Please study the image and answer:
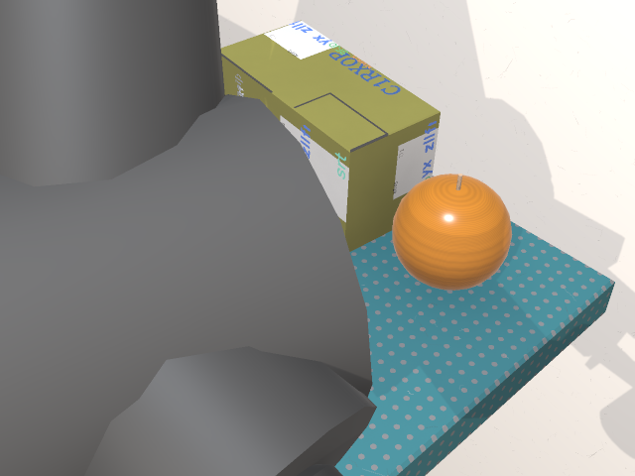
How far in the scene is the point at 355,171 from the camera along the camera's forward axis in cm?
53.0

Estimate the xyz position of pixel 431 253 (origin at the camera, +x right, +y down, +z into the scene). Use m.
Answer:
(0.063, 0.008, 0.511)

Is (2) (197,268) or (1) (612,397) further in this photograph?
(1) (612,397)

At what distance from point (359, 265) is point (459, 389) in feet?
0.353

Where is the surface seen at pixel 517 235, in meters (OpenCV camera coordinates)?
(0.127, -0.002, 0.588)

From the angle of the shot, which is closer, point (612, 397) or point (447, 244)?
point (447, 244)

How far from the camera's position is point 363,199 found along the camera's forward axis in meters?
0.550

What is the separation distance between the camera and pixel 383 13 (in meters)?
0.902

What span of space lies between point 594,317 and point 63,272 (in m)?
0.424

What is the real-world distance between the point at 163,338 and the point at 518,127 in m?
0.677

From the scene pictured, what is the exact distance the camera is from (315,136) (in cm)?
54.1

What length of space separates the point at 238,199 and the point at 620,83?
0.590 metres

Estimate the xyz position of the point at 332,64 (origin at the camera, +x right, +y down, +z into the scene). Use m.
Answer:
(0.010, -0.109, 0.586)

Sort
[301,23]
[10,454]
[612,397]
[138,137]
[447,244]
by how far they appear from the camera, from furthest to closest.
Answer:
[612,397]
[301,23]
[447,244]
[138,137]
[10,454]

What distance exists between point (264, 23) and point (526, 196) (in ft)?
1.209

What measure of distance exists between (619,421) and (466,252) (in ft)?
1.652

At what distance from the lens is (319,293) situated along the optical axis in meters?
0.232

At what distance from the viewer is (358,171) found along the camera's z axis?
531mm

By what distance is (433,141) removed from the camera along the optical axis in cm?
56.2

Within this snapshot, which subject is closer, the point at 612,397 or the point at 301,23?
the point at 301,23

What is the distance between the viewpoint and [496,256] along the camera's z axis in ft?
1.697

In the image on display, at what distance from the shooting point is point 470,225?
507 mm

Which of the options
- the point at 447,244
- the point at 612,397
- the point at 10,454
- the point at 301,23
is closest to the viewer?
the point at 10,454
